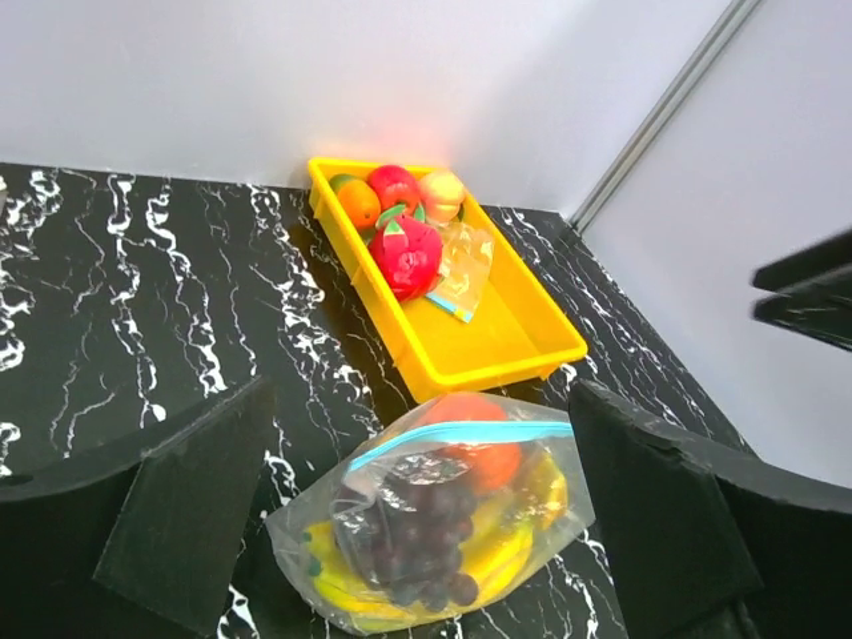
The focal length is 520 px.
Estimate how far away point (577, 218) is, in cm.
105.9
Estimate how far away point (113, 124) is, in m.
0.568
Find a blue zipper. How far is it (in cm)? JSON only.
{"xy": [519, 433], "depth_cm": 32.1}
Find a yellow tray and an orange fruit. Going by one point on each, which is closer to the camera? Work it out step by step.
Yellow tray: pixel (519, 336), depth ≈ 70.4 cm
Orange fruit: pixel (360, 200), depth ≈ 63.6 cm
Comparison: 63.6 < 70.4
Closer: orange fruit
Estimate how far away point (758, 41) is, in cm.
77.6
